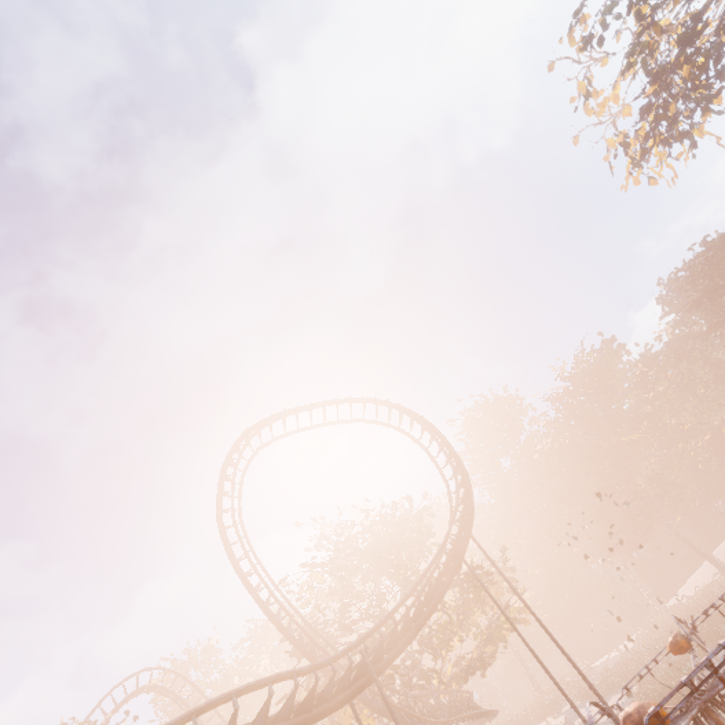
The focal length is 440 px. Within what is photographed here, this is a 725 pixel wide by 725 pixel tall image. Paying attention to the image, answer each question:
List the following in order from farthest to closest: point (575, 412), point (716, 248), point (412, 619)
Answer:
point (575, 412)
point (716, 248)
point (412, 619)

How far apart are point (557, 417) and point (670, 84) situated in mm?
53261

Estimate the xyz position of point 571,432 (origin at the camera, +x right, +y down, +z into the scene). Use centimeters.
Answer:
(3284, 1097, 6767)

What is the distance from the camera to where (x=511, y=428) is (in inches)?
2913

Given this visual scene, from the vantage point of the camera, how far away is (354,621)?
2754 centimetres

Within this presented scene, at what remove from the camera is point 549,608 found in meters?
61.4

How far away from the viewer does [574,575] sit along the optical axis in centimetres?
6321

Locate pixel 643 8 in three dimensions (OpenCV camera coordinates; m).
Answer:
(14.34, -18.00, 21.48)

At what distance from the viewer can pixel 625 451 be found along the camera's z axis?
2287 inches

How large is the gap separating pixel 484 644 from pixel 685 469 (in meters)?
46.2

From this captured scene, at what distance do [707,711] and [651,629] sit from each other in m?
67.8

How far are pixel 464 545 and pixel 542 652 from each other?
70.8m

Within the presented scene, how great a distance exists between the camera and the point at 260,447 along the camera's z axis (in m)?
27.1

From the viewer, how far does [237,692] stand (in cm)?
1255

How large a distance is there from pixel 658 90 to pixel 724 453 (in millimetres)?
76207

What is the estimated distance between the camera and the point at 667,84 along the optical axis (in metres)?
24.0

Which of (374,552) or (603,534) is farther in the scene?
(603,534)

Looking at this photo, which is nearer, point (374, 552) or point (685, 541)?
point (374, 552)

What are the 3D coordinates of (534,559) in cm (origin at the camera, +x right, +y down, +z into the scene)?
(2293, 2605, 5791)

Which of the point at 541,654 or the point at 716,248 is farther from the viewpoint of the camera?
the point at 541,654

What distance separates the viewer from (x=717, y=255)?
5133 cm

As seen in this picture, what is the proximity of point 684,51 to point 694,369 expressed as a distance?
208ft

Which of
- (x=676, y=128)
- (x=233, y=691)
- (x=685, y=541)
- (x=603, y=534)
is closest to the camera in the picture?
(x=233, y=691)
